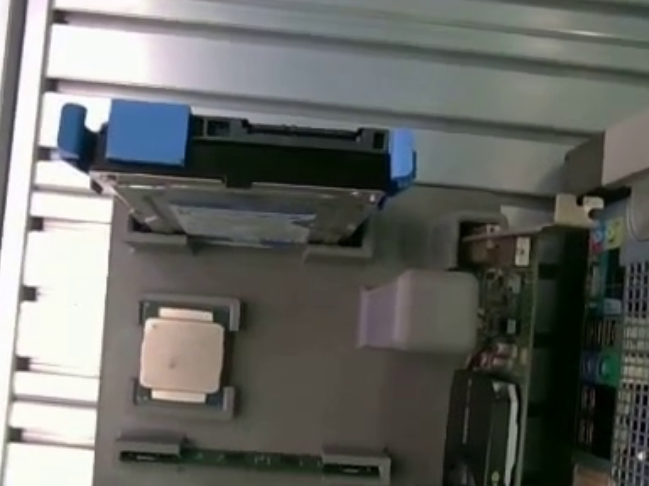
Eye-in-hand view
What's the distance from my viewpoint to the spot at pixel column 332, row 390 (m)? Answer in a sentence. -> The spot at pixel column 332, row 390 sits 0.362 m from the camera.
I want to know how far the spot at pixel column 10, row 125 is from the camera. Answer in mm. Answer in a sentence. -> The distance from the camera to the spot at pixel column 10, row 125 is 381 mm.
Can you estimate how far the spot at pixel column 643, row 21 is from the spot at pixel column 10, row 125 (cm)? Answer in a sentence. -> Measured in 3D, the distance from the spot at pixel column 10, row 125 to the spot at pixel column 643, row 21 is 37.6 cm.
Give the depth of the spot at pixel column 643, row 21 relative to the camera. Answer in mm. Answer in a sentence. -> The z-distance from the camera to the spot at pixel column 643, row 21 is 418 mm.
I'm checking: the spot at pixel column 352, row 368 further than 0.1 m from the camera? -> yes
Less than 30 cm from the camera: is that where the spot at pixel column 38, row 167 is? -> no
